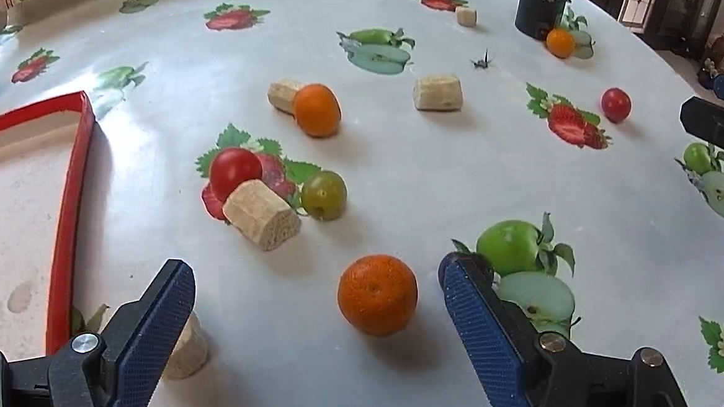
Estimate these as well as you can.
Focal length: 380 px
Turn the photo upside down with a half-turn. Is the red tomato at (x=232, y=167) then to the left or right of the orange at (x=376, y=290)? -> Right
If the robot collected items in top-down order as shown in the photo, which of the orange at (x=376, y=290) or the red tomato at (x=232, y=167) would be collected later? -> The orange
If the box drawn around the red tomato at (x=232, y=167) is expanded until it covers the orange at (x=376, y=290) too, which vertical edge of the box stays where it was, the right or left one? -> Left
